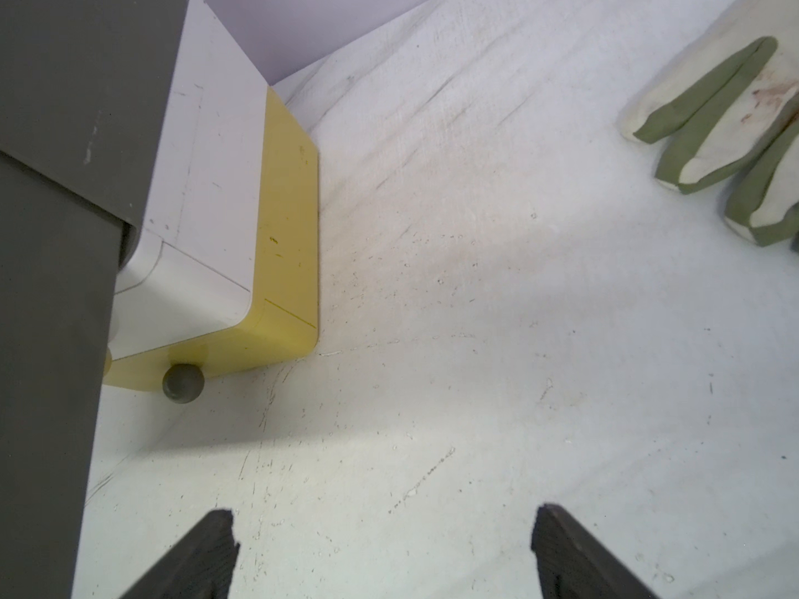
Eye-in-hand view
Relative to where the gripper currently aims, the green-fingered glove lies 0.216 m to the right and 0.096 m up.
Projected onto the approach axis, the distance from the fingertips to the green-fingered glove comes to 0.165 m.
